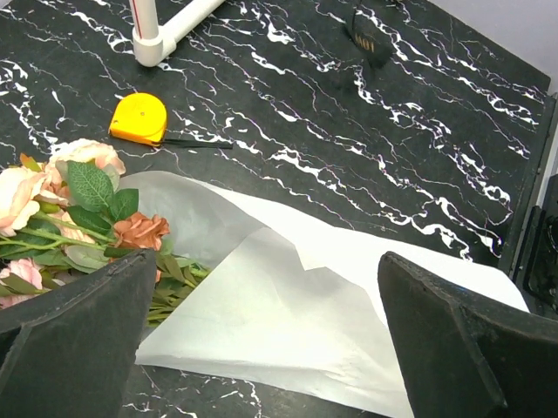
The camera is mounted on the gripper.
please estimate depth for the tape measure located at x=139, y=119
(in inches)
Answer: 16.6 in
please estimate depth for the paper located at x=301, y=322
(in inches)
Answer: 14.4 in
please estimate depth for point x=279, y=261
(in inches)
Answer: 16.7 in
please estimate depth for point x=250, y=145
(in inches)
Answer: 18.5 in
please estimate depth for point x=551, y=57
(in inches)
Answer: 24.5 in
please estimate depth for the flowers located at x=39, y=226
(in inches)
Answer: 13.1 in
